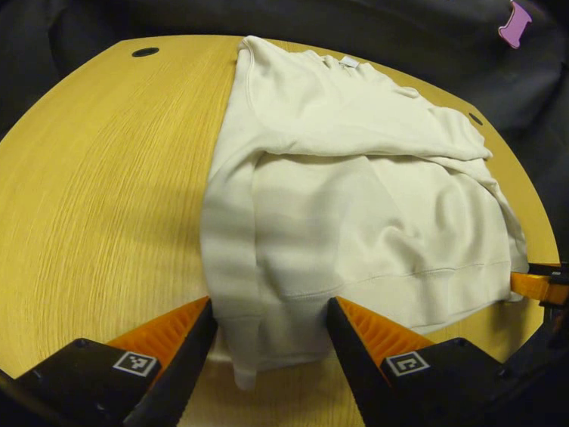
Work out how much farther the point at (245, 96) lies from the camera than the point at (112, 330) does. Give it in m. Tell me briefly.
Approximately 0.102 m.
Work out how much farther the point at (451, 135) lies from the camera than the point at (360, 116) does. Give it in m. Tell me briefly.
Approximately 0.038 m.
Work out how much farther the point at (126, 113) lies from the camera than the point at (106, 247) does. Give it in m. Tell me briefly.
Approximately 0.066 m.
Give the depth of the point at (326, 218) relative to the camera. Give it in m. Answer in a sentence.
I'd estimate 0.162 m.
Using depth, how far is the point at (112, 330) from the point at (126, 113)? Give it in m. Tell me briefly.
0.237 m or so.
